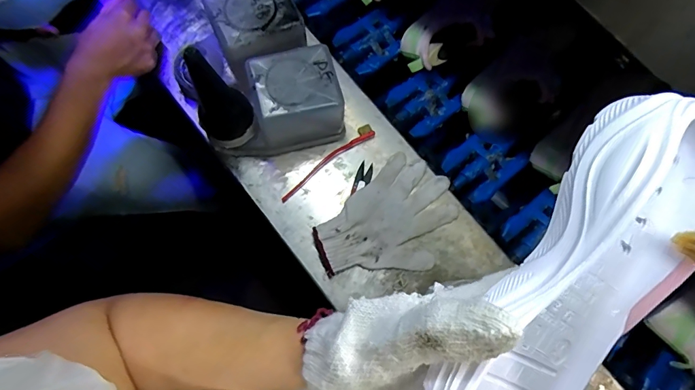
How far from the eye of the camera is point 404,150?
1.931 ft

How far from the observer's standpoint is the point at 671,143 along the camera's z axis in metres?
0.176

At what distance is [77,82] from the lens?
0.519 meters

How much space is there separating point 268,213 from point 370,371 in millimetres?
384

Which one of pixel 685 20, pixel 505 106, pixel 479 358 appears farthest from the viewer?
pixel 505 106

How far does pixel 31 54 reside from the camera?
71.4 centimetres

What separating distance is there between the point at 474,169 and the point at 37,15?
0.715m

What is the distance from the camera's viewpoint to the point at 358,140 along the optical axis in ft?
1.940

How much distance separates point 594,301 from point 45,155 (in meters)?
0.605

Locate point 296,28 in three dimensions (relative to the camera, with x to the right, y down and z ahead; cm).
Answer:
(-6.8, -21.9, 52.2)

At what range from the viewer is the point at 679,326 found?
550mm

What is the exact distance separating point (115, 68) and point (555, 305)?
0.574 metres

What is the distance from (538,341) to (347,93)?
465 mm

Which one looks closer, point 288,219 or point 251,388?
point 251,388

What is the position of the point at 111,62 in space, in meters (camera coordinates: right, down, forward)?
(-0.312, -0.175, 0.526)

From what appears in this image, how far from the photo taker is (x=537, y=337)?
208 mm

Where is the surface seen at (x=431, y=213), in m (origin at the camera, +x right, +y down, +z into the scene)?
(0.121, 0.027, 0.570)

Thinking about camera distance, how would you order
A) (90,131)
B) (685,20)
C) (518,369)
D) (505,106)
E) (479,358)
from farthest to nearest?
1. (505,106)
2. (90,131)
3. (685,20)
4. (518,369)
5. (479,358)

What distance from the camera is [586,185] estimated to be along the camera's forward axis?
0.193 metres

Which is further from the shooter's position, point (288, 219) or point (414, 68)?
point (414, 68)

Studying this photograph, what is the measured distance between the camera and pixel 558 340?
0.709ft

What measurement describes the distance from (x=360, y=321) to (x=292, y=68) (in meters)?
0.378

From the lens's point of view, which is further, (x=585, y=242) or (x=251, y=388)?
(x=251, y=388)
